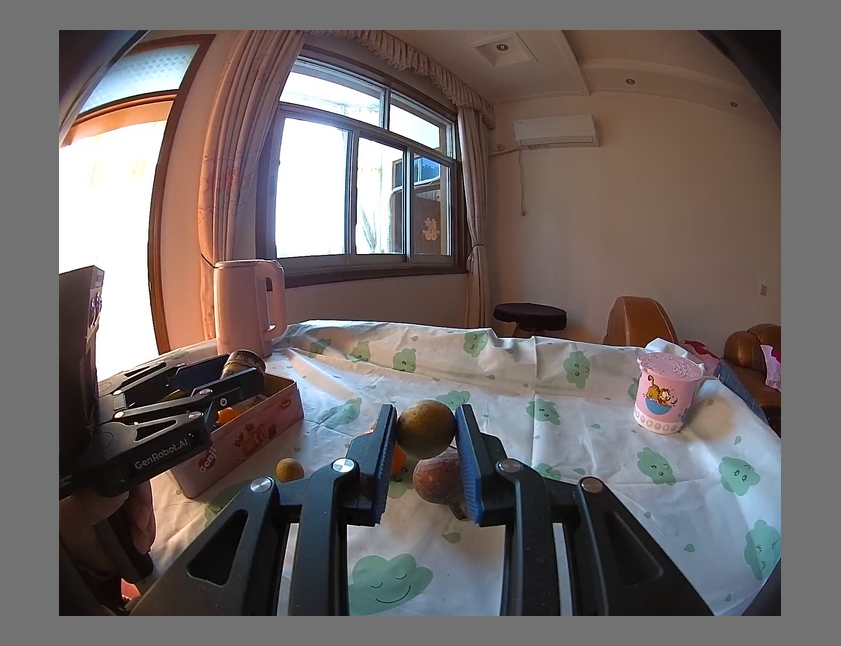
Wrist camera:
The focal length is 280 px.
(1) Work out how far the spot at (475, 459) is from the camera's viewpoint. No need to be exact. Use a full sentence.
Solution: In this image, the depth of the spot at (475, 459) is roughly 80 mm.
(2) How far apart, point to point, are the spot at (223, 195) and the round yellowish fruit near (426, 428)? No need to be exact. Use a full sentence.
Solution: Between the spot at (223, 195) and the round yellowish fruit near (426, 428), the distance is 1245 mm.
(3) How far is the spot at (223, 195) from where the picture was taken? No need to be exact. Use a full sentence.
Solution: The spot at (223, 195) appears at a camera distance of 798 mm.
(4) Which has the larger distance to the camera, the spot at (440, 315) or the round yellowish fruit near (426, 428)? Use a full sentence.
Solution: Looking at the spot at (440, 315) and the round yellowish fruit near (426, 428), the one further back is the spot at (440, 315).
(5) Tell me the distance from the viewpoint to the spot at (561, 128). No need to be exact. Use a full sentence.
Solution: From the lens, the spot at (561, 128) is about 1687 mm away.
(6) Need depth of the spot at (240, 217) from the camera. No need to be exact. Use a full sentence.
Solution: The distance between the lens and the spot at (240, 217) is 908 mm.
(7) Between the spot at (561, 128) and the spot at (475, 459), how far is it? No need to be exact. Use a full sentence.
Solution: The straight-line distance between the spot at (475, 459) and the spot at (561, 128) is 2787 mm.
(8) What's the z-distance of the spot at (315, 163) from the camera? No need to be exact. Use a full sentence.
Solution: Seen from the camera, the spot at (315, 163) lies at a depth of 1284 mm.
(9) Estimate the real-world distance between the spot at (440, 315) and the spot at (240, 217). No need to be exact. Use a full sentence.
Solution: The distance from the spot at (440, 315) to the spot at (240, 217) is 1655 mm.
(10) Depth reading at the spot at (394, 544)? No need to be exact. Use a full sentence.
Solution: The spot at (394, 544) appears at a camera distance of 158 mm.
